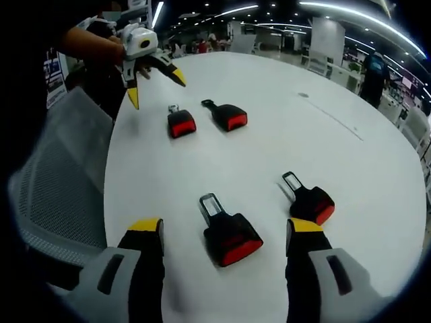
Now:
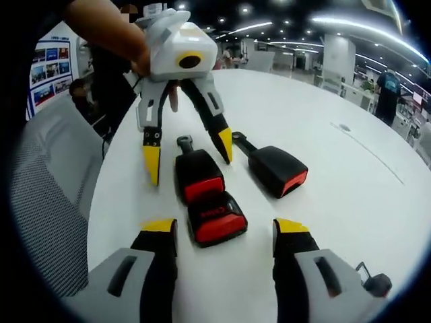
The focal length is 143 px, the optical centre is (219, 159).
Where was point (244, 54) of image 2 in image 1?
[230, 36]
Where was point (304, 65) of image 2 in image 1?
[293, 46]
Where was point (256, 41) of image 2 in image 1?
[242, 23]
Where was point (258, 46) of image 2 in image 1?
[245, 28]
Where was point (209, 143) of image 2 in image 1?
[189, 107]
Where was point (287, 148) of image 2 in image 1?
[243, 107]
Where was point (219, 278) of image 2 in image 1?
[188, 174]
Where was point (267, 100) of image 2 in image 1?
[239, 77]
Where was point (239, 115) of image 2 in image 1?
[212, 89]
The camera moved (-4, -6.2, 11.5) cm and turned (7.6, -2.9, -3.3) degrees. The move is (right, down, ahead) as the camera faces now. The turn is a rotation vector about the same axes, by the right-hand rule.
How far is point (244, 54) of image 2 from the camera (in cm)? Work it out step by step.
Same point in image 1: (230, 36)
Lens distortion: too large to triangulate
Estimated depth ≈ 452.1 cm
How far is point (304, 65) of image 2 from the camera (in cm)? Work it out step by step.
Same point in image 1: (293, 46)
Lens distortion: too large to triangulate
Estimated depth ≈ 358.1 cm
